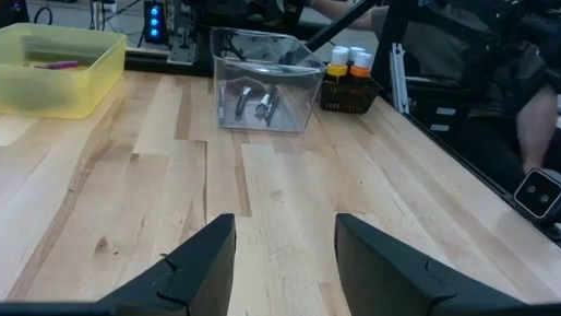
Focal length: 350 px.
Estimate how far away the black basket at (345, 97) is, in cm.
61.6
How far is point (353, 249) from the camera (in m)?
0.09
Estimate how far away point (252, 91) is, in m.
0.47
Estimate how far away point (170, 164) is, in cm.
40.5
